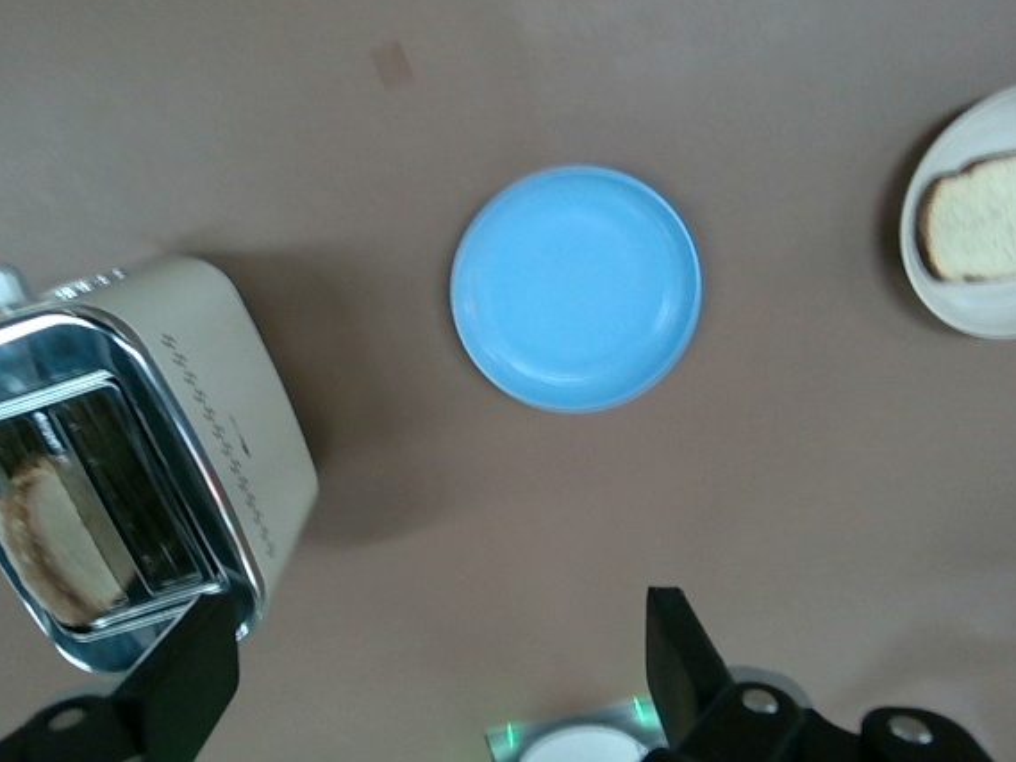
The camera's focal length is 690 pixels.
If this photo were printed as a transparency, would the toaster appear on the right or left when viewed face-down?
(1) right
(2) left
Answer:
1
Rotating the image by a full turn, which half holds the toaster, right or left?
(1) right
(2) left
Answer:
2
